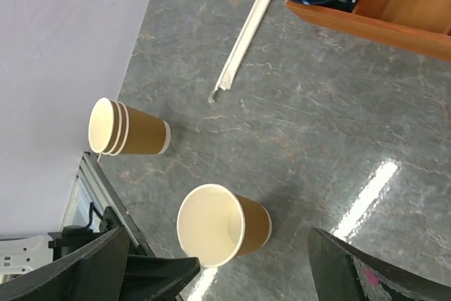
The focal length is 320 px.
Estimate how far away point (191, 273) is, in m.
0.33
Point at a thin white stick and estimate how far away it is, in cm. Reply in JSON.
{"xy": [258, 16], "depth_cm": 43.4}
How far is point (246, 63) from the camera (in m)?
0.45
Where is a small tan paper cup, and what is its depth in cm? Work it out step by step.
Position in the image: (223, 225)
Edge pixels: (179, 210), (260, 248)
Span in the image = √((260 − 179)² + (248 − 210)²) = 89 px
Physical span ≈ 10.4 cm
Distance = focal length × physical span ÷ span in the image = 320 × 10.4 ÷ 89 = 37.4 cm
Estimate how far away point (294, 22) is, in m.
0.40
